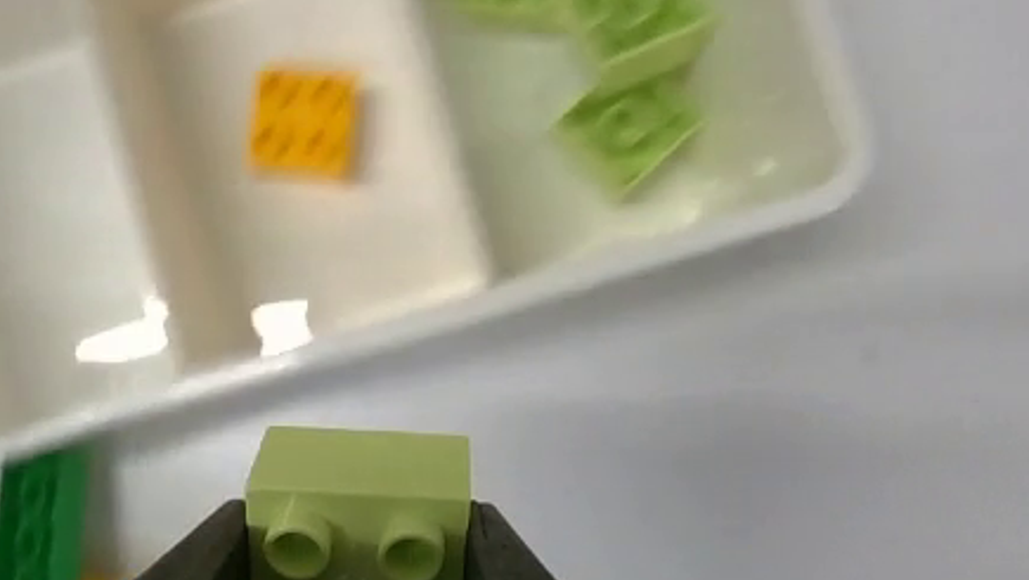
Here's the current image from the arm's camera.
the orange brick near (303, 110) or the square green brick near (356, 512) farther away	orange brick
